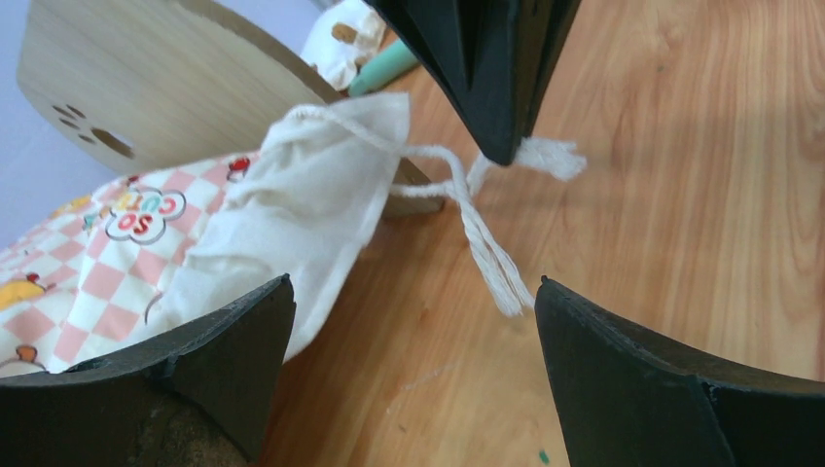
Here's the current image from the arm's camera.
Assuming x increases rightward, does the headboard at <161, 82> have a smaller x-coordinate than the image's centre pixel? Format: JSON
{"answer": "yes"}
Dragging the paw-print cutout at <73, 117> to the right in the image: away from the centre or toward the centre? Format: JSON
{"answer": "toward the centre"}
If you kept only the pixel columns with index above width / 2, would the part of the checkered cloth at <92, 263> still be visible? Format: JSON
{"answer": "no"}
